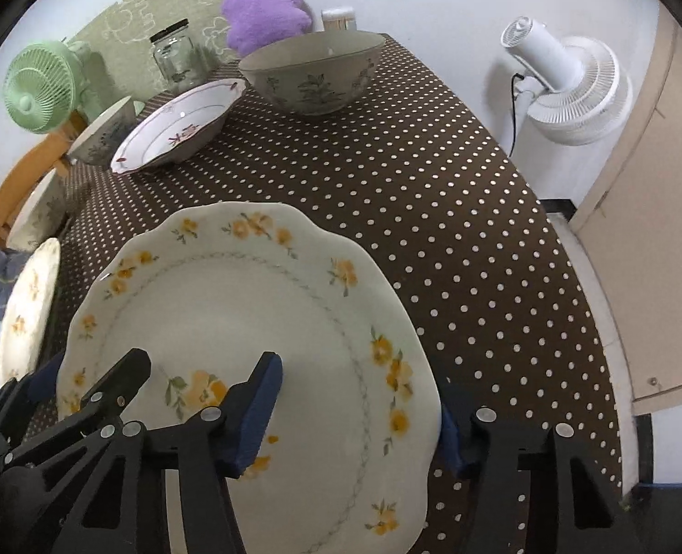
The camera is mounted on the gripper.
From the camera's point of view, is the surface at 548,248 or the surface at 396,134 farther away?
The farther one is the surface at 396,134.
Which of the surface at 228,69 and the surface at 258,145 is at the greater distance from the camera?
The surface at 228,69 is the more distant one.
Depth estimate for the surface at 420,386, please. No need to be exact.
Around 3 inches.
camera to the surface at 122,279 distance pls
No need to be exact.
About 5 inches.
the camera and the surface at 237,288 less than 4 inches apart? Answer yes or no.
no
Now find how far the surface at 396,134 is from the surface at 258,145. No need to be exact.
The distance is about 5 inches.
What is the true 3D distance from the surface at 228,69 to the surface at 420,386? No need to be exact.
approx 22 inches
